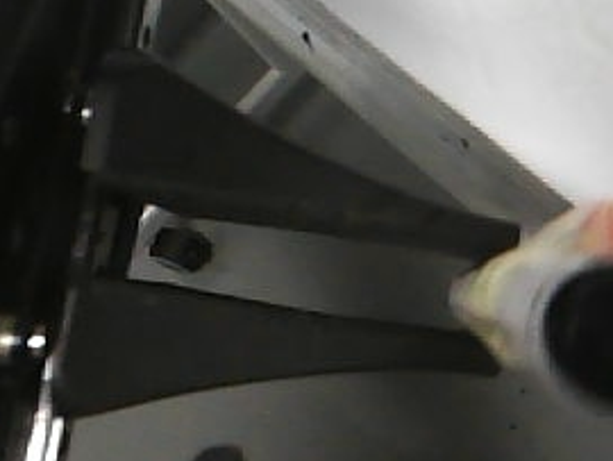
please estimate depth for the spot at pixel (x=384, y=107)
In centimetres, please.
30.2 centimeters
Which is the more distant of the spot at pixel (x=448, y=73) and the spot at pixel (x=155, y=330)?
the spot at pixel (x=448, y=73)
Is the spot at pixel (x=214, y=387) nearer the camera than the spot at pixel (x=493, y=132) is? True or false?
true
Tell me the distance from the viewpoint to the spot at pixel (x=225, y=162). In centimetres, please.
18.1 centimeters
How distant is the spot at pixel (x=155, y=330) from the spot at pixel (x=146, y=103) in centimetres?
3.6 centimeters
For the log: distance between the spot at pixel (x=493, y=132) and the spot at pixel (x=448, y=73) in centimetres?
2.0 centimeters
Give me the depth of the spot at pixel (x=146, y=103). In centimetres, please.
18.1 centimeters
